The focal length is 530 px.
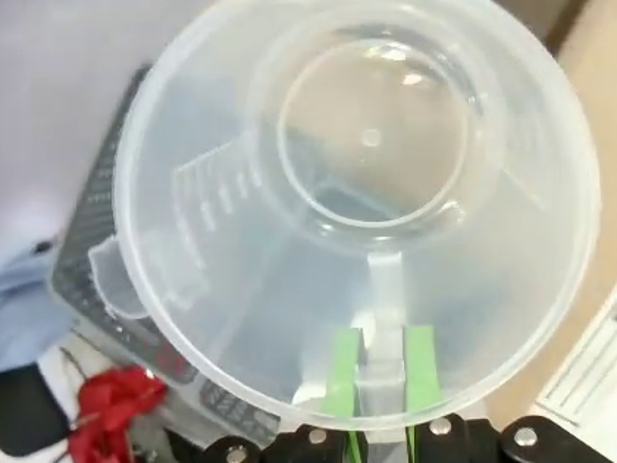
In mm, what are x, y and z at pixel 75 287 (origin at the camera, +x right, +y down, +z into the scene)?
(-288, 70, 616)

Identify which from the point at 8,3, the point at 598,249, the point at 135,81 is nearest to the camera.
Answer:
the point at 135,81

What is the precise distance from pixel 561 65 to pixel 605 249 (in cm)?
22.4

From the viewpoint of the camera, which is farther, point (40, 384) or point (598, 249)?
point (40, 384)

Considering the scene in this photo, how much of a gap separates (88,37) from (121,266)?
1.377 meters

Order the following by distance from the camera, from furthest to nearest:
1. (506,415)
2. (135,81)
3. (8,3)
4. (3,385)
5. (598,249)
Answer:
(8,3) → (3,385) → (506,415) → (598,249) → (135,81)

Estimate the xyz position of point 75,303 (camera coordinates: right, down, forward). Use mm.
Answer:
(-284, 88, 605)

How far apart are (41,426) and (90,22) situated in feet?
4.416

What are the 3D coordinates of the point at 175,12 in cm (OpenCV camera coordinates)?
(-42.9, -69.0, 156.4)

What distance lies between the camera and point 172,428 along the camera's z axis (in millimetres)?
1672

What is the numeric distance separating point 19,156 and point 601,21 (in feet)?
6.344

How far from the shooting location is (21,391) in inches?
58.00

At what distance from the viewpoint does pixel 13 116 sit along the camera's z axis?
178.9 cm

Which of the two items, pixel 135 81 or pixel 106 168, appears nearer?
pixel 135 81

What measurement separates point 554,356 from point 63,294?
2.001ft

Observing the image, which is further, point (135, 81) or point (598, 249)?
point (598, 249)

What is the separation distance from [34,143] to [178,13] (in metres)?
0.738

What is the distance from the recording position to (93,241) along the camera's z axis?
2.101 ft

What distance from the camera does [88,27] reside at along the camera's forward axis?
1.647 meters

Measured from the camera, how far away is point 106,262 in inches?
23.23

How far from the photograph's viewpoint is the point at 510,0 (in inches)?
20.95

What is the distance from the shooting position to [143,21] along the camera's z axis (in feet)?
5.232

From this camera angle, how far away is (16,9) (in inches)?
67.29
